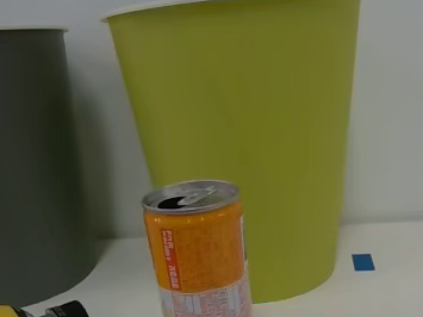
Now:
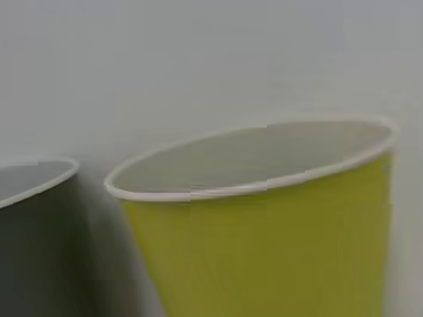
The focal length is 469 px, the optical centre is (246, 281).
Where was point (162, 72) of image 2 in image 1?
out of view
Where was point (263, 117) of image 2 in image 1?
hidden
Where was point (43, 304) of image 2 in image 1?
[27, 146]
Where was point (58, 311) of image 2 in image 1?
[41, 158]
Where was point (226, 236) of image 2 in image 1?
[216, 44]
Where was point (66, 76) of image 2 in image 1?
out of view
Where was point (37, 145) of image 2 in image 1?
[19, 17]
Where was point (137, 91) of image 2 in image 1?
out of view
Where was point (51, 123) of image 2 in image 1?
out of view
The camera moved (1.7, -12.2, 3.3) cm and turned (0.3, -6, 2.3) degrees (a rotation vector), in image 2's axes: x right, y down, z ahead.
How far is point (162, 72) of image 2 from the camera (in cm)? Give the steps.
Match in image 1: out of view, so can't triangulate
Depth by eye ~ 41.0 cm
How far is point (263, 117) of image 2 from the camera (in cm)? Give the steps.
Match in image 1: hidden, so can't triangulate
Depth by eye ~ 41.5 cm
